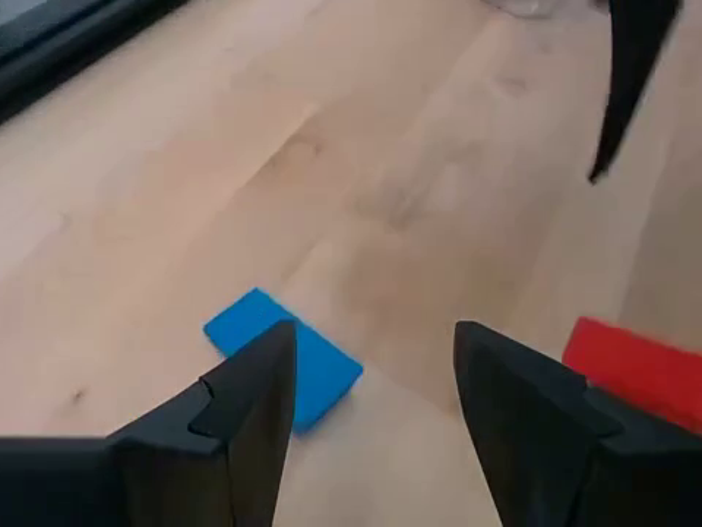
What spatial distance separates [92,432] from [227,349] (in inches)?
2.19

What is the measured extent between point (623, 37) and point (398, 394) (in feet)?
0.504

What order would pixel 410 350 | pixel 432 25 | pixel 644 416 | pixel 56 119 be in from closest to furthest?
pixel 644 416
pixel 410 350
pixel 56 119
pixel 432 25

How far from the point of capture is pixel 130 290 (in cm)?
19.4

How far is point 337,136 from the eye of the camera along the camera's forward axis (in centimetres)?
25.7

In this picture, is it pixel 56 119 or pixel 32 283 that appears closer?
pixel 32 283

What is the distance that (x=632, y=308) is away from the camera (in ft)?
0.784

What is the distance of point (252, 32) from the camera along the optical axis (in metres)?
0.285

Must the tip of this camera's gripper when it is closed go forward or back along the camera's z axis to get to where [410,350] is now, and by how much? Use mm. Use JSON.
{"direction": "forward", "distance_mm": 96}

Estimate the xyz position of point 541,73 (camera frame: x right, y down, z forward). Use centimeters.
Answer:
(12.6, -12.5, 31.9)

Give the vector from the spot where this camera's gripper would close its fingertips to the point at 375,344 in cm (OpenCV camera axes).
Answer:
(0.5, 1.4, 9.4)

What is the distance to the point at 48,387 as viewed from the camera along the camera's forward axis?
17.0 centimetres

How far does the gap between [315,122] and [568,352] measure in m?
0.172

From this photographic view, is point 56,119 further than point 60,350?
Yes

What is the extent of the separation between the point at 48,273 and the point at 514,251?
0.214 metres

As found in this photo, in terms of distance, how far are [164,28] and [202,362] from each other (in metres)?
0.203

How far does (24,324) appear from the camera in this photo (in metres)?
0.179

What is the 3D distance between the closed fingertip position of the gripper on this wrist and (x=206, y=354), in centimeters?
10.2

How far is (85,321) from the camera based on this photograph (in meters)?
0.184

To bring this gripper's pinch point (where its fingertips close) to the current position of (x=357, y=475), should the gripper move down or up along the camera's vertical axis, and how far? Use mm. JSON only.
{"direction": "down", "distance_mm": 59}

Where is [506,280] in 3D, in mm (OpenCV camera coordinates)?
(75, 8, 233)

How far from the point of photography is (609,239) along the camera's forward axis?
0.259 metres

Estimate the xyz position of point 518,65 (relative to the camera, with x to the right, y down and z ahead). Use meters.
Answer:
(0.111, -0.131, 0.319)

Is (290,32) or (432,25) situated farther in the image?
(432,25)

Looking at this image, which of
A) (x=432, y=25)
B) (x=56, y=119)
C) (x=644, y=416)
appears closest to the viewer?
(x=644, y=416)

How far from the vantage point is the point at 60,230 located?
200 mm

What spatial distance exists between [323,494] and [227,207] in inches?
5.18
